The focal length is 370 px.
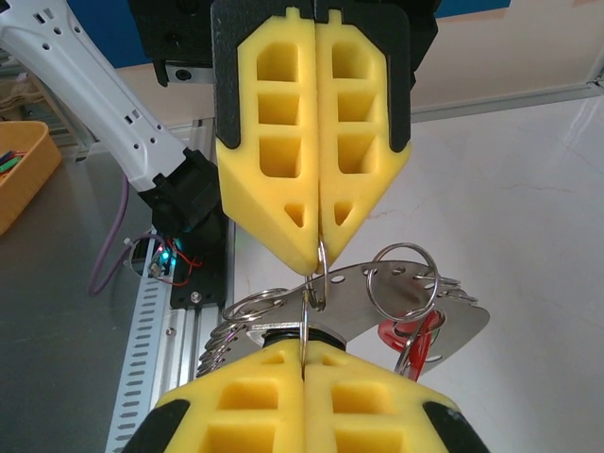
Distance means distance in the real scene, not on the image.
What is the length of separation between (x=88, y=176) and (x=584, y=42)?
0.94 m

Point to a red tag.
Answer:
[422, 345]

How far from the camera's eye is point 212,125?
709mm

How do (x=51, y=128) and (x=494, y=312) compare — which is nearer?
(x=494, y=312)

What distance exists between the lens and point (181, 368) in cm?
41.7

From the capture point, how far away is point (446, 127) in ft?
2.08

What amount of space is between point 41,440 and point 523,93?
92.7cm

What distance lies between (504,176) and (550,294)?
7.85 inches

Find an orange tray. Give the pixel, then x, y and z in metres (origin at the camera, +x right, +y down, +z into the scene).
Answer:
(19, 170), at (-0.445, -0.089, 0.581)

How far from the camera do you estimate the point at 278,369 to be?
0.07 meters

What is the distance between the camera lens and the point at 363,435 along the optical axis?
0.195 ft

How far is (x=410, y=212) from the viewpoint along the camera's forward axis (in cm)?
52.4

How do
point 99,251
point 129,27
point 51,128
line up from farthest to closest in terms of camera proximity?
point 51,128 → point 129,27 → point 99,251

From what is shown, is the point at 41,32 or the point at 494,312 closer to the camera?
the point at 41,32

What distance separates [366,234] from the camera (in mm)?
508

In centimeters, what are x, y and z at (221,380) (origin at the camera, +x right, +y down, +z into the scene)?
(-1.5, 3.0, 7.1)

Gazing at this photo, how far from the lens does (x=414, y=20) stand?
13.0cm

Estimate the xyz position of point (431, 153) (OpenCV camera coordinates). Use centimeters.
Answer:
(21.3, -11.8, 59.9)

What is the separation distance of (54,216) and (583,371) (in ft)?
2.42

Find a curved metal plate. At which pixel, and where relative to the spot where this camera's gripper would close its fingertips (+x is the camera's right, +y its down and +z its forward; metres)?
(453, 326), offset (0.046, -0.003, 0.021)
